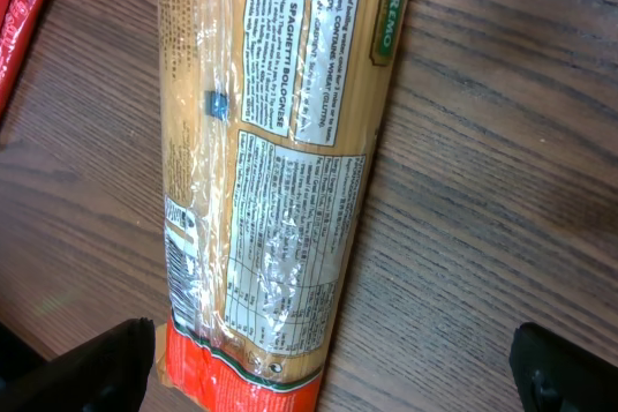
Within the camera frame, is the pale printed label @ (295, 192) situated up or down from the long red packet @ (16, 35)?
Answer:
down
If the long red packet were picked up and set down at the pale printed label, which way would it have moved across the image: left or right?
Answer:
right
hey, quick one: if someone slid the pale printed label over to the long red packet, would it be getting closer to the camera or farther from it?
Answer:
farther
